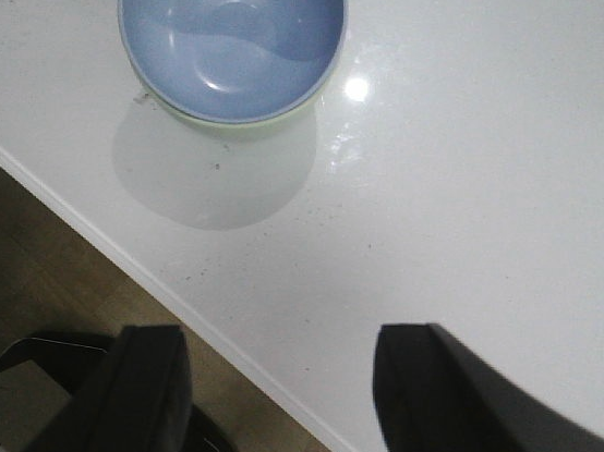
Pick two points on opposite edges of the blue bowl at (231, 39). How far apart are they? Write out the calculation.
Physical size ≈ 12.7 cm
Edges: (125, 49), (338, 49)
Size in pixels = 338 − 125 = 213 px
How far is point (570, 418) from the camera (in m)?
0.324
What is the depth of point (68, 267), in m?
1.089
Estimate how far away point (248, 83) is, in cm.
39.0
